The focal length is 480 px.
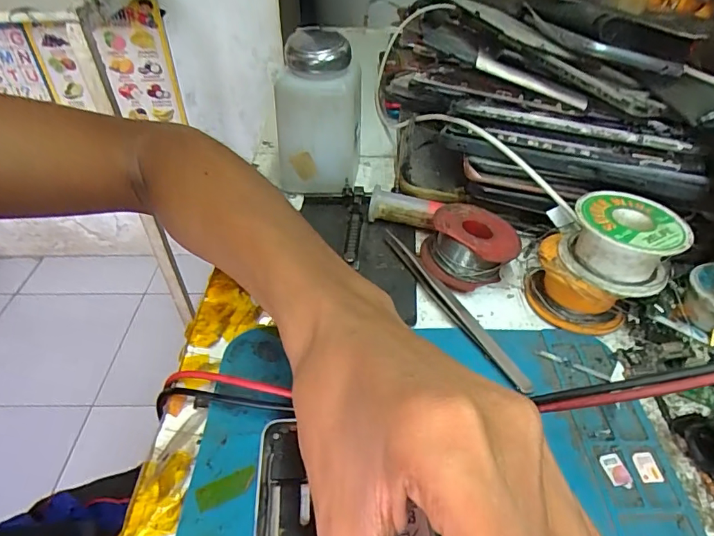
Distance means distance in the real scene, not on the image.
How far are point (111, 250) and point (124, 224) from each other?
0.15 metres

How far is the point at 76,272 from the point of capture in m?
1.72

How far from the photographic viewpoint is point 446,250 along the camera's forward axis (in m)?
0.28

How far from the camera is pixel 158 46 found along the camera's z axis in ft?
4.42

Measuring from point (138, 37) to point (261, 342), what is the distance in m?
1.39

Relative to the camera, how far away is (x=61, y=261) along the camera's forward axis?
175.1 cm

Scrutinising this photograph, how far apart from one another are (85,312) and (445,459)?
5.834 ft

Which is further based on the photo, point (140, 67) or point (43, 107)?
point (140, 67)

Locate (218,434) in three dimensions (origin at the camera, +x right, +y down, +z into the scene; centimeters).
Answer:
(-6.1, 7.3, 20.9)

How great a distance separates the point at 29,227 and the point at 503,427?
6.680 feet

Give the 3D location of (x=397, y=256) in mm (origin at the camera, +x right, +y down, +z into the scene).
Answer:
(26, -7, 299)

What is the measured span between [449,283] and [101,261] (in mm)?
1772

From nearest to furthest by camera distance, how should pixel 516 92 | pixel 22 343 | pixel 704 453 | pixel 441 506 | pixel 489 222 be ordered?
pixel 441 506 → pixel 704 453 → pixel 489 222 → pixel 516 92 → pixel 22 343

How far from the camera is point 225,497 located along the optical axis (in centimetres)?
18.8

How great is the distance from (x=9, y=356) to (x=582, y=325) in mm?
1866

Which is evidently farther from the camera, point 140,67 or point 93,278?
point 93,278

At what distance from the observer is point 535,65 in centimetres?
31.6

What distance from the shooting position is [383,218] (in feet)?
1.05

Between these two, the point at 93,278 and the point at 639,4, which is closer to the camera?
the point at 639,4

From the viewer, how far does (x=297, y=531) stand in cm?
17.1

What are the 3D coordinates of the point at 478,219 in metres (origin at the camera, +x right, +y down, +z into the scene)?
(0.072, -0.029, 0.284)

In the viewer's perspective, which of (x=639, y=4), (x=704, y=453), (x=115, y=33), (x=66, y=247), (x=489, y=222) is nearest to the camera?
(x=704, y=453)

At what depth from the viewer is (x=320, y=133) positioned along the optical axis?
328 mm
